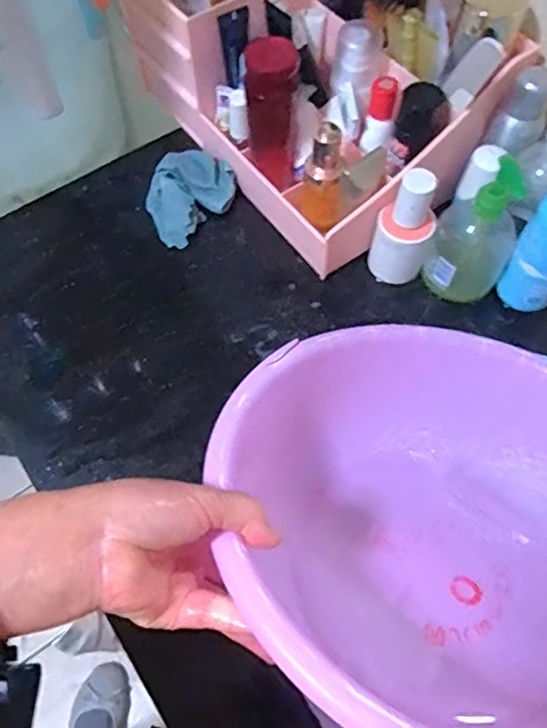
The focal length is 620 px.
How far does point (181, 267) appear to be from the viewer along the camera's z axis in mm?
617

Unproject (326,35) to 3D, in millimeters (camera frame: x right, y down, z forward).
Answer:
(52, -329, 609)

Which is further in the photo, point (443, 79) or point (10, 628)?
point (443, 79)

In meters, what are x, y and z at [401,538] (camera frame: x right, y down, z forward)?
(0.097, 0.132, 0.479)

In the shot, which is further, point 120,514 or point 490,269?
point 490,269

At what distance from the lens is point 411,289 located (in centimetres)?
60.5

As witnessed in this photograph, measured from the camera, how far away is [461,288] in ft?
1.93

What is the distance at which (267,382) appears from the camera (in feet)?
1.45

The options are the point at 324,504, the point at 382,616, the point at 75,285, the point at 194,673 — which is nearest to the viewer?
the point at 382,616

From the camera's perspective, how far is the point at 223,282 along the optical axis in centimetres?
60.7

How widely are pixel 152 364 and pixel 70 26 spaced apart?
3.464 ft

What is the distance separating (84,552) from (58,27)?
1.32 metres

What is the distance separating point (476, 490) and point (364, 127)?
13.25 inches

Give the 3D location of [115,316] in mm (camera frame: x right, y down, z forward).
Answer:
(-154, -46, 595)

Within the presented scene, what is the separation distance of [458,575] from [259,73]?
0.42 meters

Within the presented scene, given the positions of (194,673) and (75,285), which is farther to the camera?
(75,285)

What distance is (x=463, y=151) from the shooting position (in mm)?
573

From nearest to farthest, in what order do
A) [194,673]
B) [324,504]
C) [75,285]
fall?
1. [324,504]
2. [194,673]
3. [75,285]

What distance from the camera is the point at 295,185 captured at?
1.939ft

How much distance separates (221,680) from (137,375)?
0.28m

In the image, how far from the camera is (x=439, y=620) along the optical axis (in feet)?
1.42

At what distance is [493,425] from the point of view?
0.53 m
